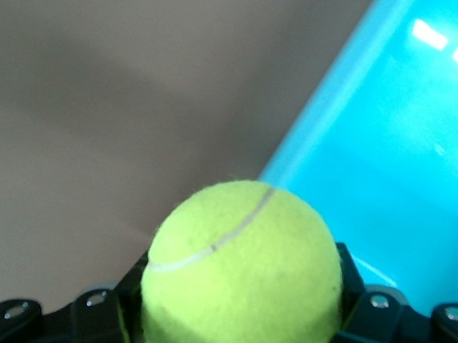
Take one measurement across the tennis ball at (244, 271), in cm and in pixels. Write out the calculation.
Actual size ≈ 6.2 cm
Endpoints: (144, 271), (340, 271)
Size in the image = 340 - 144 = 196 px
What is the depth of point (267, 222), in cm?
12.8
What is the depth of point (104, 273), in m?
0.339
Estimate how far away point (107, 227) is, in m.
0.330
